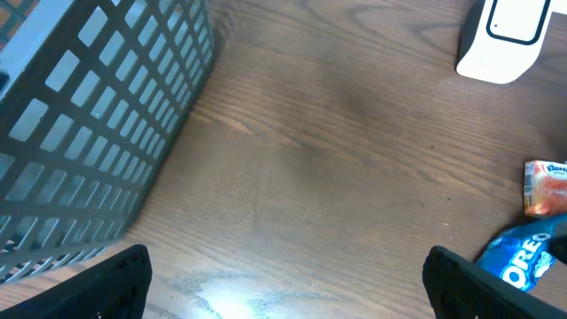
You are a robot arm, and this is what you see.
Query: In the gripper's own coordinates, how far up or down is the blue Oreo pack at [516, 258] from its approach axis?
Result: Down 0.184 meters
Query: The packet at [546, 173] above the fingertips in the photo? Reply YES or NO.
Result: YES
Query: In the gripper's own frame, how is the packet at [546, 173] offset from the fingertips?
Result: Right 0.347 meters, then down 0.110 meters, then forward 0.264 meters
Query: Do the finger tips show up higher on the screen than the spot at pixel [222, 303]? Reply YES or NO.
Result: YES
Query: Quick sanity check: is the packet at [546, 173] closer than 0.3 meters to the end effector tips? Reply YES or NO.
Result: NO
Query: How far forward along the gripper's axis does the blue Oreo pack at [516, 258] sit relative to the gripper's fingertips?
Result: Approximately 0.185 meters
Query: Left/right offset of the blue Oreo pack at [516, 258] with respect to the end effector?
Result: Right 0.278 meters
